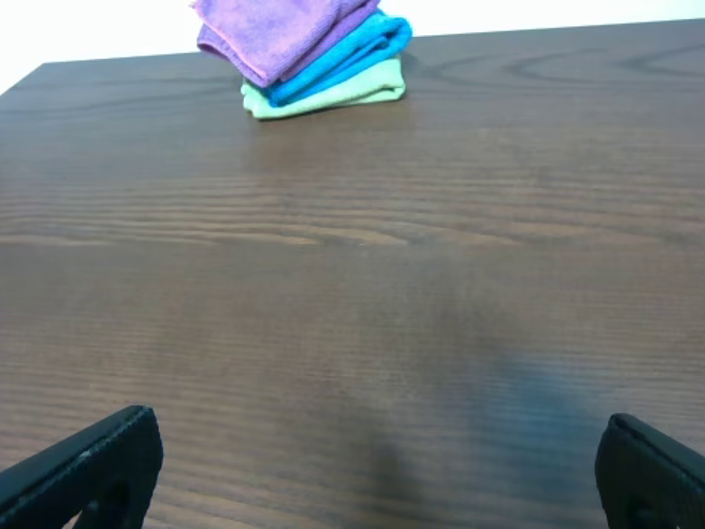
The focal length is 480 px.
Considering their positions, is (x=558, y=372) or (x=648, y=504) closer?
(x=648, y=504)

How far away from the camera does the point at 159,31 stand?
0.61 m

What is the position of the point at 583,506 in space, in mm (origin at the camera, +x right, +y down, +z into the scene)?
(98, 102, 196)

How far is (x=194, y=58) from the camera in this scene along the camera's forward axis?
1.957 feet

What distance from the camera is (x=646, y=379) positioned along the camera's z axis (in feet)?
0.75

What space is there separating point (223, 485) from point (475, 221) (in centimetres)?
22.0

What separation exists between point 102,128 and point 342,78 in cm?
25.5

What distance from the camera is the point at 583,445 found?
8.35 inches

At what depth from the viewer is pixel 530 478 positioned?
20.7 centimetres

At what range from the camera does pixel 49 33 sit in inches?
25.13

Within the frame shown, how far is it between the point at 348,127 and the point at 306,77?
2.34 inches

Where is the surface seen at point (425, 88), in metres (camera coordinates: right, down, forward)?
(0.071, -0.171, 0.462)

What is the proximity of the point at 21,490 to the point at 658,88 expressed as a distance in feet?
1.65

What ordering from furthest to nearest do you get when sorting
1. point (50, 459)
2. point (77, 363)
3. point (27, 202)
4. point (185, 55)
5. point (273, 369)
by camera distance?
point (185, 55) > point (27, 202) > point (77, 363) > point (273, 369) > point (50, 459)

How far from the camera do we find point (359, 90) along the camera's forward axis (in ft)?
1.47

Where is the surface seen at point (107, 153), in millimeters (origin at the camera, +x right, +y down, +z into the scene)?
(-230, -105, 460)

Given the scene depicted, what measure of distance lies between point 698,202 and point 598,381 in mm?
165

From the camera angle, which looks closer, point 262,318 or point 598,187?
point 262,318

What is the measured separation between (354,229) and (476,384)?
0.14 m

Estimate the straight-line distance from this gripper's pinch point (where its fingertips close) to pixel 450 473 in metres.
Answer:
0.14

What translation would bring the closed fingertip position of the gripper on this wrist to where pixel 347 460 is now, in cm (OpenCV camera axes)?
(-0.6, 5.9, 13.0)

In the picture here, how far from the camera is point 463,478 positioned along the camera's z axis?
0.21 metres

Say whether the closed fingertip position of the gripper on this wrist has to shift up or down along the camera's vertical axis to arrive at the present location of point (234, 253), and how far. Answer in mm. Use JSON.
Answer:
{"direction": "up", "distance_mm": 42}

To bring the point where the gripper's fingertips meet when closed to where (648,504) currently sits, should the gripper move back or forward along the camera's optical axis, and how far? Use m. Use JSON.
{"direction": "back", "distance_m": 0.018}

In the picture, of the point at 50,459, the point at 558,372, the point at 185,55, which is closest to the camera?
the point at 50,459

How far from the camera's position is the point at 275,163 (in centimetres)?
40.7
